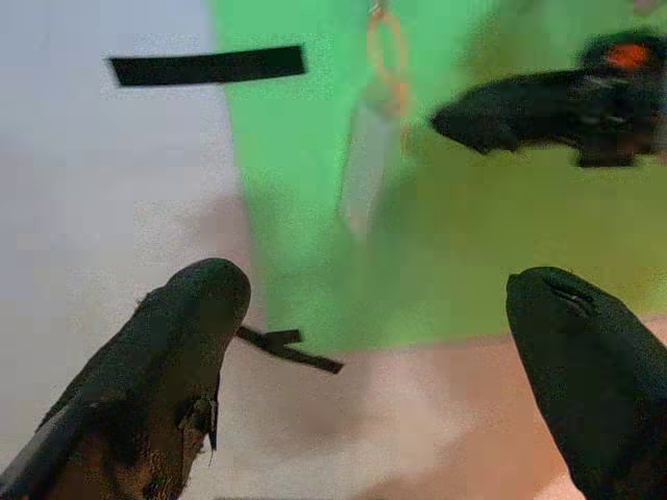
[INFO] camera-to-pixel (414, 392) distance: 41.8 cm
[INFO] pixel (604, 322) depth (from camera): 6.9 cm
[INFO] Euclidean distance pixel (106, 351) to pixel (604, 322): 7.9 cm
[INFO] pixel (106, 351) distance from lens: 6.3 cm
[INFO] far object pixel (166, 103) vs pixel (400, 381): pixel (400, 381)
[INFO] camera range to pixel (137, 204): 29.4 cm
[INFO] est. distance pixel (414, 392) to pixel (166, 103): 33.3 cm
[INFO] distance camera to pixel (239, 67): 25.8 cm
